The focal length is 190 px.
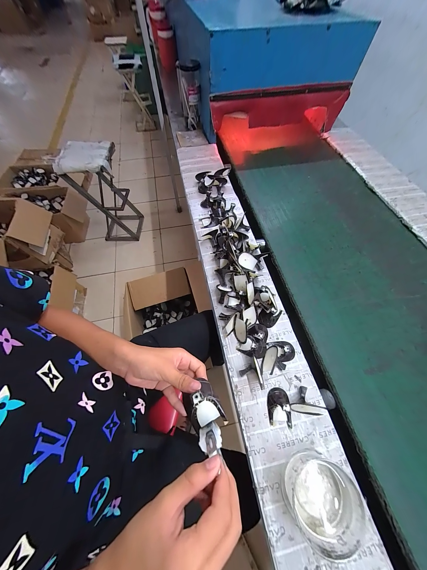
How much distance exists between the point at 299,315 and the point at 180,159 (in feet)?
2.869

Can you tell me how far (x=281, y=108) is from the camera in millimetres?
869

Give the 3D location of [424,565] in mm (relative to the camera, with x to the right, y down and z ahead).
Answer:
(375, 499, 330)

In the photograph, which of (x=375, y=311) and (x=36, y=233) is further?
(x=36, y=233)

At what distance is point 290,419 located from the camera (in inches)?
16.14

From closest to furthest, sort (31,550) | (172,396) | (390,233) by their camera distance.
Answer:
(31,550), (172,396), (390,233)

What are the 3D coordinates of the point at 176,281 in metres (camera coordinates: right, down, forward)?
(-0.232, -0.021, 1.158)

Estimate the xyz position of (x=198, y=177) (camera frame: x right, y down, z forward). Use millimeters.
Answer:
(-62, -444, 768)

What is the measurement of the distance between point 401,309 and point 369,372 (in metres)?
0.232

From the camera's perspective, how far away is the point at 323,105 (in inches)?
35.18

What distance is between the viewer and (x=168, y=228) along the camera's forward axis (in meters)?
1.745

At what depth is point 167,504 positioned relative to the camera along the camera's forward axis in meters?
0.179

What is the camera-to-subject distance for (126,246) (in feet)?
5.475

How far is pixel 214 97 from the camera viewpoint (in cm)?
80.4

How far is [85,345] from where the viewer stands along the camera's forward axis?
31.2 cm

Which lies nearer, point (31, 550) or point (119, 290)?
point (31, 550)

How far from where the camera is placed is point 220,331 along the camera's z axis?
1.647 feet

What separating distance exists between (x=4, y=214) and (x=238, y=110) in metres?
1.573

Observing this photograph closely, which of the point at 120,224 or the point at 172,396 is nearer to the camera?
the point at 172,396

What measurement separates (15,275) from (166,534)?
0.363 meters

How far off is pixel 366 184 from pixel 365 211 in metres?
0.170

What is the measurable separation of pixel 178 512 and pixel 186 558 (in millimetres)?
33

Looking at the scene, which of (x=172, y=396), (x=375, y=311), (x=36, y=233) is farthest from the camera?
(x=36, y=233)
